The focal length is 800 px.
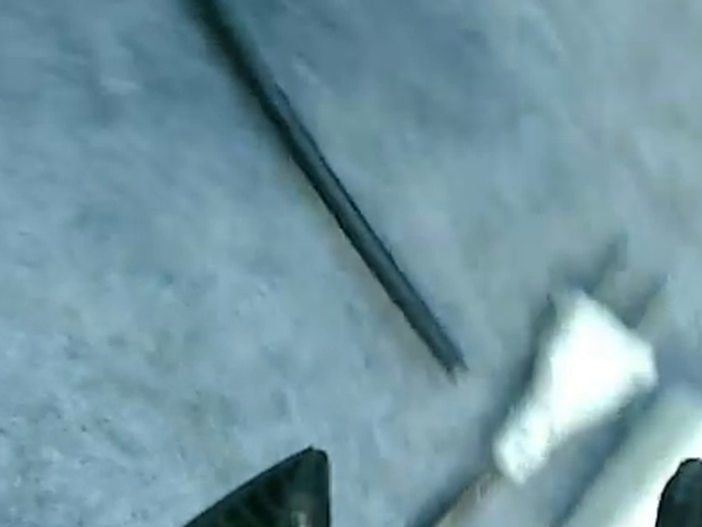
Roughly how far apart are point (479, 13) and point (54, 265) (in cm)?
10.3

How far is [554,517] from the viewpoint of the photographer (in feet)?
0.614

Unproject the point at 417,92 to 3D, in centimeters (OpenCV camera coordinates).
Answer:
(1.4, -3.6, 17.4)

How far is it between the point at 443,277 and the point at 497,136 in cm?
3.3

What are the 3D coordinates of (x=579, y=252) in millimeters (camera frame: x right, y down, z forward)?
(52, -2, 181)

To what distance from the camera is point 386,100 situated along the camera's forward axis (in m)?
0.173

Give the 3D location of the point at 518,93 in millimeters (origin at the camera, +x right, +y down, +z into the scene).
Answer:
(36, -37, 176)

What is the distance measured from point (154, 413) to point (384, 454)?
0.052m

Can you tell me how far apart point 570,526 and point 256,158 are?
0.113 meters

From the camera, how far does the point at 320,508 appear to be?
11.4 centimetres

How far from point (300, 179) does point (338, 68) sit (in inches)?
0.94

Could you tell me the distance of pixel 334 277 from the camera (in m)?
0.177

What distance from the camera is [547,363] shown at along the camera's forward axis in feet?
0.597

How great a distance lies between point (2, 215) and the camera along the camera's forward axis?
16.9 centimetres

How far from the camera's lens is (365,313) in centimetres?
17.9

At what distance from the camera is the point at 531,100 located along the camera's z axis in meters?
0.177

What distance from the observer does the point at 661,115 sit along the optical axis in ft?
0.590

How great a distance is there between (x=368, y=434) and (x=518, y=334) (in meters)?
0.041
